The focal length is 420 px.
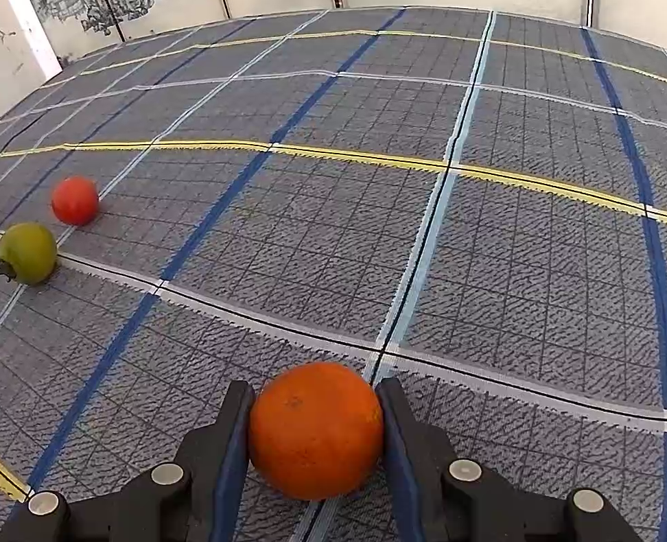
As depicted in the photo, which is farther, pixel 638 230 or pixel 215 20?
pixel 215 20

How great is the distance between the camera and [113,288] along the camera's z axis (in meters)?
0.183

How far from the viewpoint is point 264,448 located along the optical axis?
9.7 centimetres

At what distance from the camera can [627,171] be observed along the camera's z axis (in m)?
0.184

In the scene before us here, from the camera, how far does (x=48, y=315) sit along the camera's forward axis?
0.180m

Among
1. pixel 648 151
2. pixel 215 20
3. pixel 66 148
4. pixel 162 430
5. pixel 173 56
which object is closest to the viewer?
pixel 162 430

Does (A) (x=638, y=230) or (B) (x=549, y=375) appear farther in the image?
(A) (x=638, y=230)

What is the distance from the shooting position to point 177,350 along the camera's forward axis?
6.05 inches

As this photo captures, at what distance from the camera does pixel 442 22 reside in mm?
376

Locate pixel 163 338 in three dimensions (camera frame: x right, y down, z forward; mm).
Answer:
(-68, 27, 158)

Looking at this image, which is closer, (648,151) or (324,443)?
(324,443)

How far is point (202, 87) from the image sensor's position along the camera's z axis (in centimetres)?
34.2

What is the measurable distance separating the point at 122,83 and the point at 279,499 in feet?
1.594

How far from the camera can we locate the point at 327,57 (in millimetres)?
337

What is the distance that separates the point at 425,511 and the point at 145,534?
0.165 feet

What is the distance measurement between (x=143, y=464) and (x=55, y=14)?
187.4 cm

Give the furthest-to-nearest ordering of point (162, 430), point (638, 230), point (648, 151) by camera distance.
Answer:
point (648, 151) > point (638, 230) > point (162, 430)

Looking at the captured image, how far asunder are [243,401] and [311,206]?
114mm

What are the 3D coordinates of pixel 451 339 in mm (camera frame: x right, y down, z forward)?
(41, 23, 139)

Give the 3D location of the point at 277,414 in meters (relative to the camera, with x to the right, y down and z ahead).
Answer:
(-0.014, 0.035, 0.099)

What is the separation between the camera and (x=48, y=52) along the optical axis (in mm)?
1372

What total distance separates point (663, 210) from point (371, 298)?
0.156m

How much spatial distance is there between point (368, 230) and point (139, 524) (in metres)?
0.145
